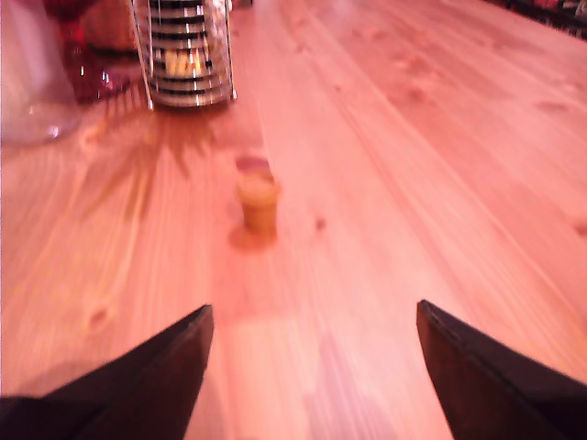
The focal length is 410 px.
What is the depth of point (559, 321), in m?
0.210
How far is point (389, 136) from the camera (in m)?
0.369
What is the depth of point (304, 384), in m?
0.182
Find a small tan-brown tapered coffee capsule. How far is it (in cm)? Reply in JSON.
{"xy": [260, 190], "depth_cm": 24.6}
